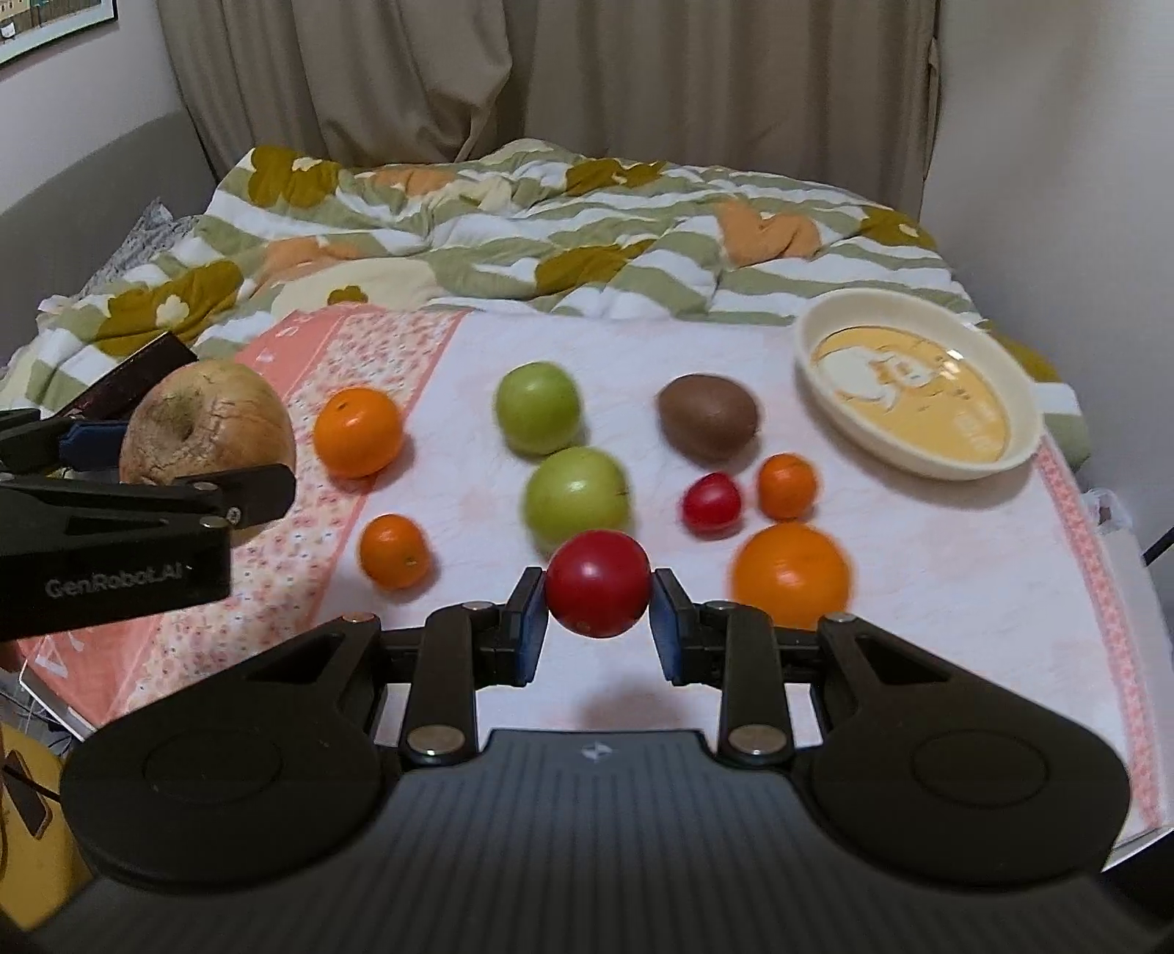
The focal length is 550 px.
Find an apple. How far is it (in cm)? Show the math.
Pixel: (577, 492)
Opposite edges: (523, 511), (626, 479)
Size in the image = √((626 - 523)² + (511 - 479)²) = 108 px
Physical size ≈ 5.1 cm
Distance from the camera = focal length × physical size / size in the image = 550 × 5.1 / 108 = 26.0 cm
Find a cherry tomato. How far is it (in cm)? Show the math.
Pixel: (601, 574)
Opposite edges: (598, 530), (598, 638)
Size in the image = 638 - 530 = 108 px
Physical size ≈ 2.7 cm
Distance from the camera = focal length × physical size / size in the image = 550 × 2.7 / 108 = 13.8 cm
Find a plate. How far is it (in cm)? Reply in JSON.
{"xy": [927, 392], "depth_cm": 35.3}
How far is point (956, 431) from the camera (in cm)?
32.3
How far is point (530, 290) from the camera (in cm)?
80.2
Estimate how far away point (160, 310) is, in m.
0.767
